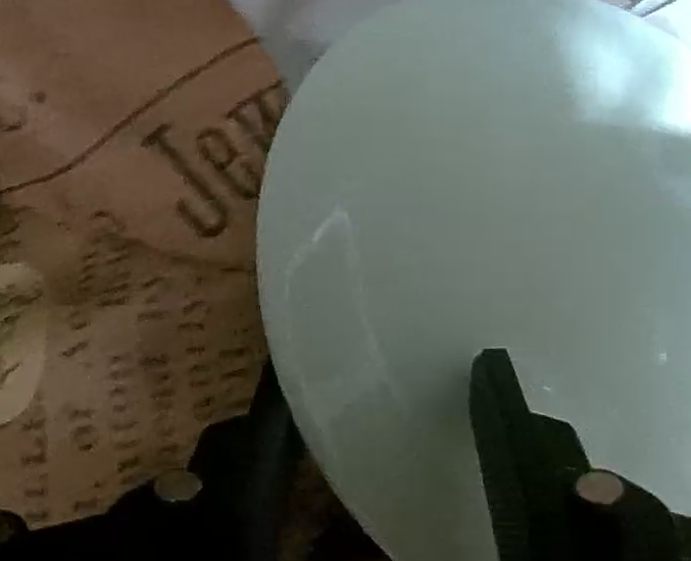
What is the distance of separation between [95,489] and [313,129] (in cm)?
8.1

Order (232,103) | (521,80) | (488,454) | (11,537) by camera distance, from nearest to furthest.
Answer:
(11,537)
(488,454)
(232,103)
(521,80)

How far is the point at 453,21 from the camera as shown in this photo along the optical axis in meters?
0.129

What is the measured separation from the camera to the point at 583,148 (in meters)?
0.146

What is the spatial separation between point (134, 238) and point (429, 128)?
65mm

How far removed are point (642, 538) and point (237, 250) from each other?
0.091 meters

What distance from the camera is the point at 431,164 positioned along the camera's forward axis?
0.126 meters

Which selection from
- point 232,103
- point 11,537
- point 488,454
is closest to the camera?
point 11,537

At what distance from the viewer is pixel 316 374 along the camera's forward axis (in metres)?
0.099

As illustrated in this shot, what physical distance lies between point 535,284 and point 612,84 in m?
0.064

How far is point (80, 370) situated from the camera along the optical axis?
4.69 inches

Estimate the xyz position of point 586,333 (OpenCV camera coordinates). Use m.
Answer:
(0.054, 0.013, 0.133)

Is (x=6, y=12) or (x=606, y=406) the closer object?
(x=6, y=12)

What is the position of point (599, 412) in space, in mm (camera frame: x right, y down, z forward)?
(54, 30, 126)

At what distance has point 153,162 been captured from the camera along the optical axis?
113 millimetres

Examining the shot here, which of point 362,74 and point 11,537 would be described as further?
point 362,74

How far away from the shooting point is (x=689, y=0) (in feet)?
0.672

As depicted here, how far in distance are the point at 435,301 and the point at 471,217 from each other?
22mm

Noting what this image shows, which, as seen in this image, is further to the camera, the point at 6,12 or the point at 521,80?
the point at 521,80

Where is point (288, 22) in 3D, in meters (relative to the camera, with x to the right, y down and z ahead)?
(-0.013, -0.055, 0.127)

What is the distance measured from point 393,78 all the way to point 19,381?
99 mm

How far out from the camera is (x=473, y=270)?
12.7 centimetres

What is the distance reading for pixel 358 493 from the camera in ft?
0.311
